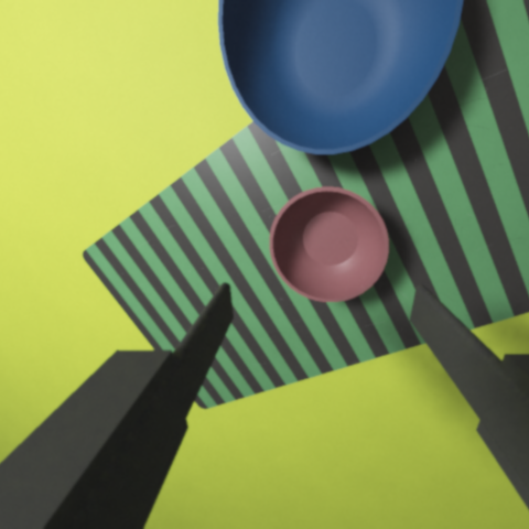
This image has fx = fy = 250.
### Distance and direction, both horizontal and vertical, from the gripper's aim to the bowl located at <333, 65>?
Right by 0.012 m, up by 0.129 m.

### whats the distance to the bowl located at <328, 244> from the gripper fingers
~0.108 m.

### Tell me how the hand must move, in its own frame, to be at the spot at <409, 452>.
Right by 0.116 m, down by 0.252 m, forward by 0.089 m.

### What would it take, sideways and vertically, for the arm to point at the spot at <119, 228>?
Left by 0.206 m, up by 0.001 m.

